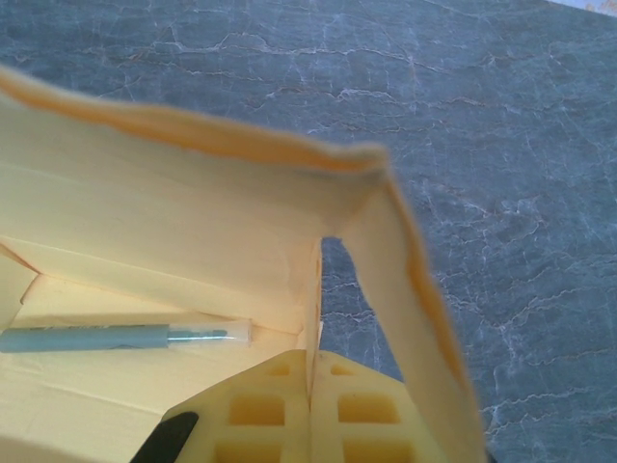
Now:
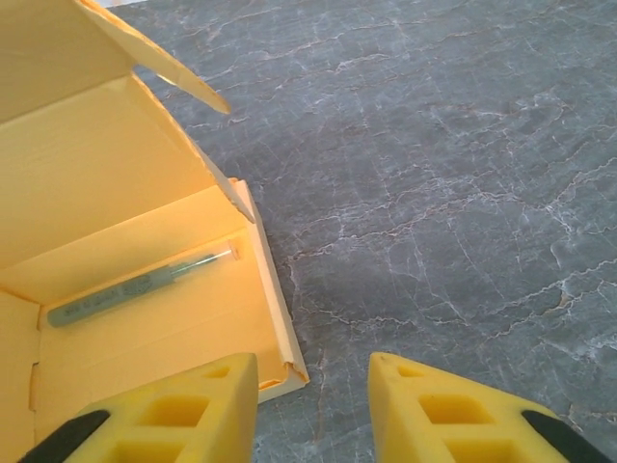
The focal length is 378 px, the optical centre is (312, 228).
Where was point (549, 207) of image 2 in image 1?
[502, 328]
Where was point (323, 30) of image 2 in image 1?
[333, 37]
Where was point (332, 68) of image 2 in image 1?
[334, 92]
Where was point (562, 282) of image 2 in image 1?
[495, 408]
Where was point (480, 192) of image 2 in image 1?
[448, 294]
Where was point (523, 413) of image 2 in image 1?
on the gripper
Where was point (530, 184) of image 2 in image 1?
[493, 298]
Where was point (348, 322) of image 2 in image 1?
hidden
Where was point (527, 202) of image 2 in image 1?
[486, 316]
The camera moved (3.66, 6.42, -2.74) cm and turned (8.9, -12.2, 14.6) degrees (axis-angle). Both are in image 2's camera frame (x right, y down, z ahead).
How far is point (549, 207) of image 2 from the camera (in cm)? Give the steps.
In image 1: (502, 328)
Lens distortion: small
Without the rotation = (502, 328) rotated by (-8.9, 12.2, -14.6) degrees = (663, 340)
Disparity in y = 340 - 207 = 133 px
Pixels from centre = 340 - 228 = 112 px
Depth = (focal length * move down - pixels from centre * move ahead) / disparity = (378 * 6.42 - 112 * (-2.74)) / 133 = (2426.76 - (-306.88)) / 133 = 2733.64 / 133 = 20.6 cm
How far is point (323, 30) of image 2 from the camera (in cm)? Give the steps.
In image 1: (333, 37)
Lens distortion: small
Without the rotation = (333, 37) rotated by (-8.9, 12.2, -14.6) degrees = (371, 93)
Disparity in y = 93 - 30 = 63 px
Pixels from centre = 93 - 228 = -135 px
Depth = (focal length * move down - pixels from centre * move ahead) / disparity = (378 * 6.42 - (-135) * (-2.74)) / 63 = (2426.76 - 369.9) / 63 = 2056.86 / 63 = 32.6 cm
